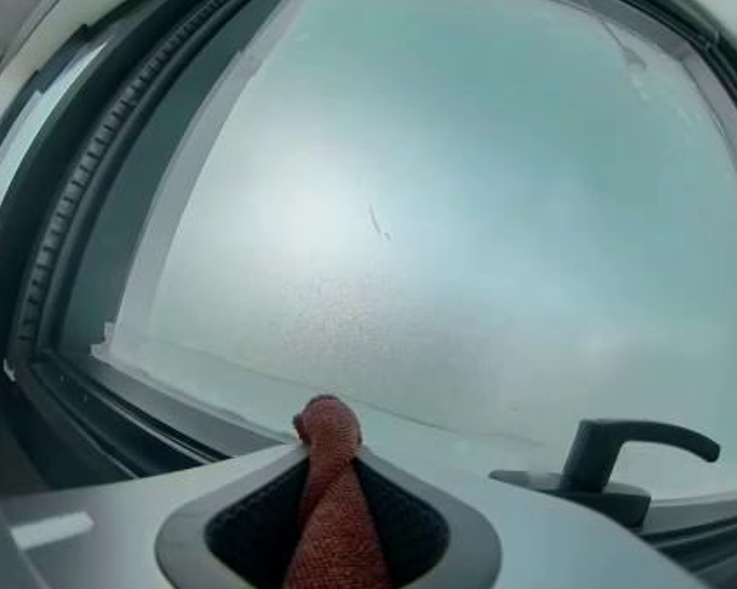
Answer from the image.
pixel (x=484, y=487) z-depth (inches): 2.8
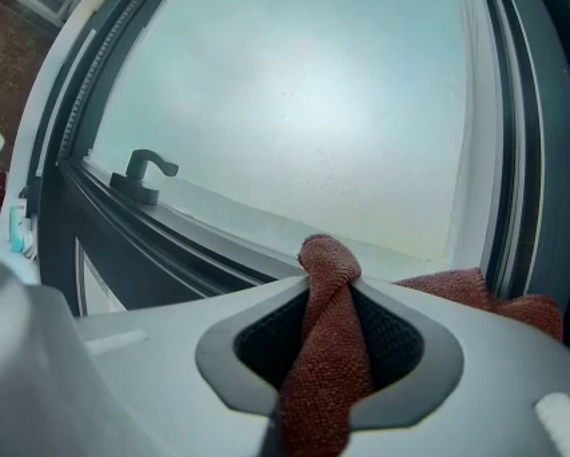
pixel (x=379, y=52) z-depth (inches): 5.4
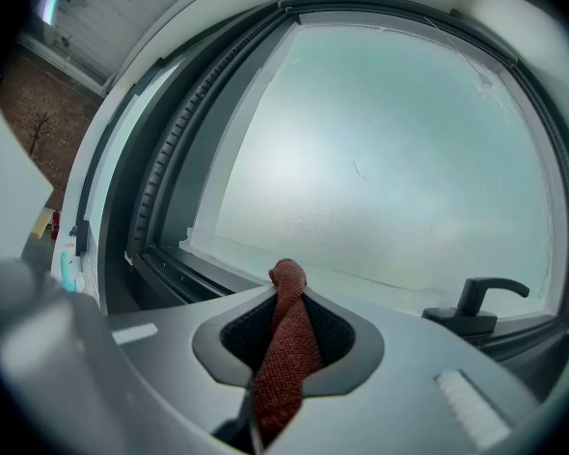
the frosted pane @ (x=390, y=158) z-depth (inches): 5.6
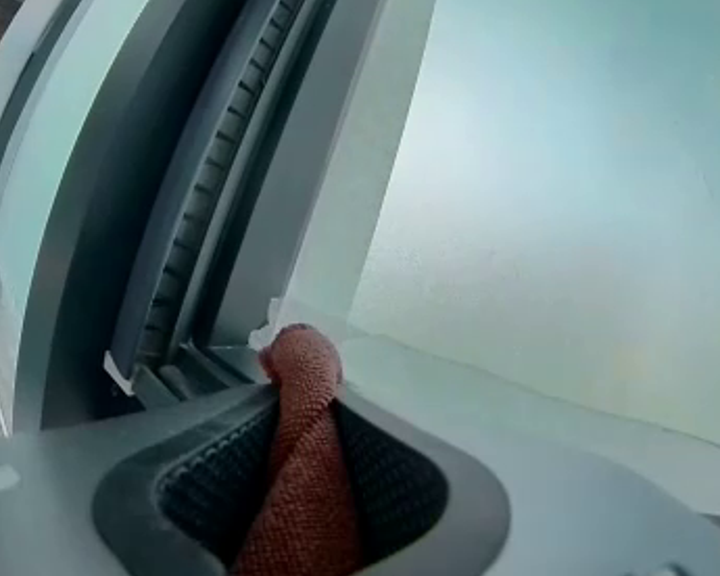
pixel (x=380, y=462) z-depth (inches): 3.3
